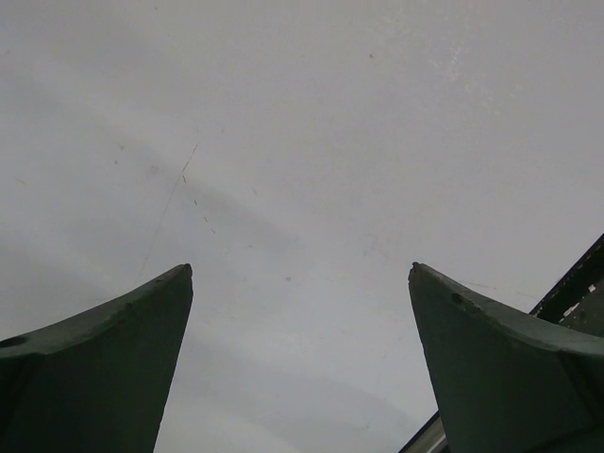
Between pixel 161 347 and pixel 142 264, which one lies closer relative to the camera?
pixel 161 347

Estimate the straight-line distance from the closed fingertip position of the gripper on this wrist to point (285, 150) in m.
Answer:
0.149

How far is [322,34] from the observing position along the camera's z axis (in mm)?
252

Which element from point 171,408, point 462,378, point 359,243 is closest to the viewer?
point 462,378

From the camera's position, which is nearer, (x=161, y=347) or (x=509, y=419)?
(x=509, y=419)

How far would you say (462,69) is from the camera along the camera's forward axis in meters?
0.259

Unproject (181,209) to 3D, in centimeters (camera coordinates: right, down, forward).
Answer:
(-9.7, -1.6, 29.0)

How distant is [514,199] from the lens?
288mm

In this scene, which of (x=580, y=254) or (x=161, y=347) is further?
(x=580, y=254)

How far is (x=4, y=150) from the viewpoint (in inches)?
10.87

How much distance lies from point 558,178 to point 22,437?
338 mm

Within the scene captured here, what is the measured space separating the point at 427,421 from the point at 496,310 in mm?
318

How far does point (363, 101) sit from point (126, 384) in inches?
9.20

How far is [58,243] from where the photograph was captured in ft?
0.982

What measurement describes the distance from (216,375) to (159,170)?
19.1 centimetres

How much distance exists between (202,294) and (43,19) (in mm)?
228

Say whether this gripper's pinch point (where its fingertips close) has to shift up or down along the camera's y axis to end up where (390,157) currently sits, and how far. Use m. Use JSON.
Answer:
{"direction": "up", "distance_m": 0.072}

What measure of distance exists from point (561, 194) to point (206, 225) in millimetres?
281

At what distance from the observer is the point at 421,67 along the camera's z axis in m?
0.259

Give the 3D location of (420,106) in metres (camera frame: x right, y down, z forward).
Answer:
(0.084, -0.090, 0.267)

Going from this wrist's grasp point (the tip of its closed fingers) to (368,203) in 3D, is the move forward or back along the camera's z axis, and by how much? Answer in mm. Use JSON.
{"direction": "forward", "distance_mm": 140}

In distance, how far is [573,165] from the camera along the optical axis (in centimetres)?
28.0

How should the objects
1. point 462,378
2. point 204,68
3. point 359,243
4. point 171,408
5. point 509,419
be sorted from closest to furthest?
point 509,419 < point 462,378 < point 204,68 < point 359,243 < point 171,408

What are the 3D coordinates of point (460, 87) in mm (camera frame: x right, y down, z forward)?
(111, -102, 263)

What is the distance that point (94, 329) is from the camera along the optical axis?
3.30 inches

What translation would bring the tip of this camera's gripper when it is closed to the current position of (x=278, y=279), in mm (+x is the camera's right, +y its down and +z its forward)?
(-20, 24, 159)

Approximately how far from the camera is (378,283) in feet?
1.018
